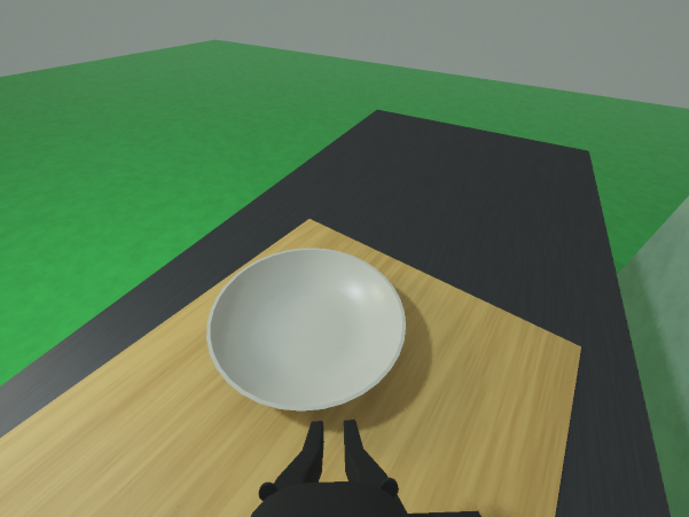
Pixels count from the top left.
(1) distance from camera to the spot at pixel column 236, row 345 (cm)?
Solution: Around 28.1 cm.
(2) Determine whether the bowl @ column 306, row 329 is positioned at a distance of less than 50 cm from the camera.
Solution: yes
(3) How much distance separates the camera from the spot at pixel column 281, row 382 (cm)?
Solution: Its depth is about 26.4 cm.
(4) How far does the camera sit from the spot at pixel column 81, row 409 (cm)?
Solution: 24.8 cm from the camera.
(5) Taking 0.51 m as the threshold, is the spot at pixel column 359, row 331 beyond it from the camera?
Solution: no
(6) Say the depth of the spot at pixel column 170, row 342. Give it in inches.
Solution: About 11.7 in.
